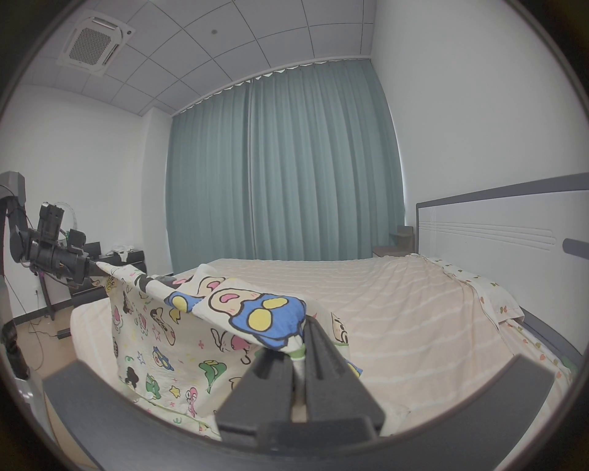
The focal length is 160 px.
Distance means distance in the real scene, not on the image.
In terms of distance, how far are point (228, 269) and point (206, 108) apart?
248.9 cm

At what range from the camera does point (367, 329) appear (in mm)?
418

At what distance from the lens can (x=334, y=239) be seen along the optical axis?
5.456 ft

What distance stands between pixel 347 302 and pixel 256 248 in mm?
1398

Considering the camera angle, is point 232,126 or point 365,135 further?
point 232,126

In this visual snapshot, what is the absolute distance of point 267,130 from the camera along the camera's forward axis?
5.554ft

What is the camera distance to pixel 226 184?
1.885 meters

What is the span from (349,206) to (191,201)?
213.7cm

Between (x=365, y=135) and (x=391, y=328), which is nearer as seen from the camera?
(x=391, y=328)

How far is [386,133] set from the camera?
54.75 inches

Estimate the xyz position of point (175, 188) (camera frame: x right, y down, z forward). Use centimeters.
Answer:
(-187.4, -74.3, 209.9)

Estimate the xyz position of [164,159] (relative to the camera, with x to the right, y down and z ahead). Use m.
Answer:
(-2.190, -1.288, 2.051)

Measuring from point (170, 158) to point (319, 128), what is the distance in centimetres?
241.9

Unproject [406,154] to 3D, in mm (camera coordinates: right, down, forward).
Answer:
(1077, -782, 1231)

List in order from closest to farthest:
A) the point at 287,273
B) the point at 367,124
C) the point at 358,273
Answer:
the point at 358,273
the point at 287,273
the point at 367,124

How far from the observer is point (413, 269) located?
24.89 inches

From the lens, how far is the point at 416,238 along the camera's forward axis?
3.939ft

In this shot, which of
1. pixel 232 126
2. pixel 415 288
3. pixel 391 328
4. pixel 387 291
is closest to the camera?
pixel 391 328

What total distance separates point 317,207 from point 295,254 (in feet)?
1.880

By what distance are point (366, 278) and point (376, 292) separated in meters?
0.207

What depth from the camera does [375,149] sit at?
145.8 centimetres

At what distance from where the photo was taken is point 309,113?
1.568 meters
